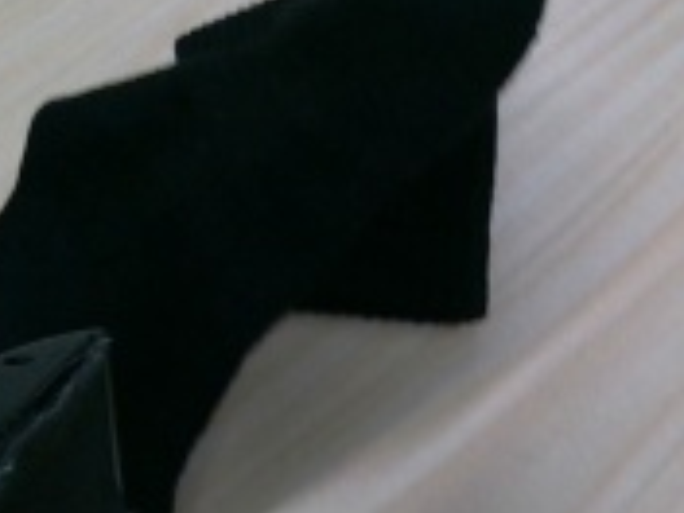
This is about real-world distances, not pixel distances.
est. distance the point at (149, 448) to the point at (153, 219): 0.047 m.
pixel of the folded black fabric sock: (312, 192)
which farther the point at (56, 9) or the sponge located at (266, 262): Sponge not found.
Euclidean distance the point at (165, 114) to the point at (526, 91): 0.083 m.
